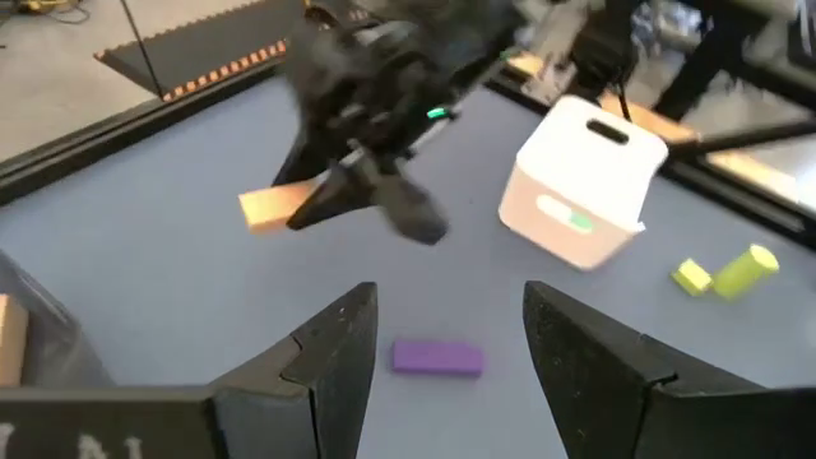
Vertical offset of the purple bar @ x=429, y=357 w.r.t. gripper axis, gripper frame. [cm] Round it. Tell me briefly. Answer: A correction of 15 cm down.
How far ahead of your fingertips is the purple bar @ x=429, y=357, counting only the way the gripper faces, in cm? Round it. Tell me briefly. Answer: About 18 cm.
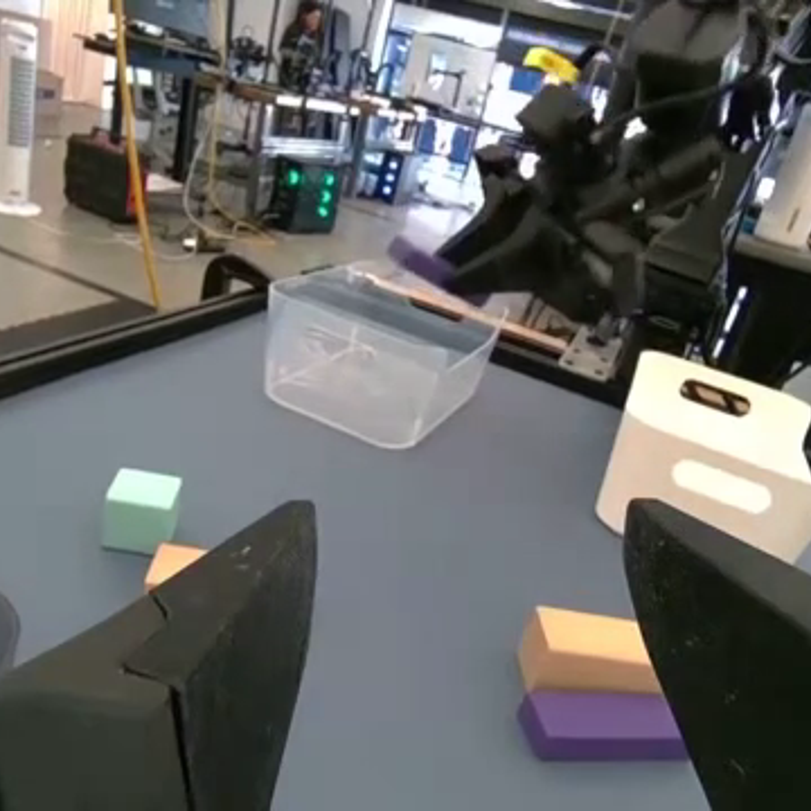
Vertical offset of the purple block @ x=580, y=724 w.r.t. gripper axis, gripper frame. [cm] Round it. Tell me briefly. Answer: A correction of 17 cm down.
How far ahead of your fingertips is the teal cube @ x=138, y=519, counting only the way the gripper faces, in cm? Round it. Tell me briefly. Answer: About 21 cm.
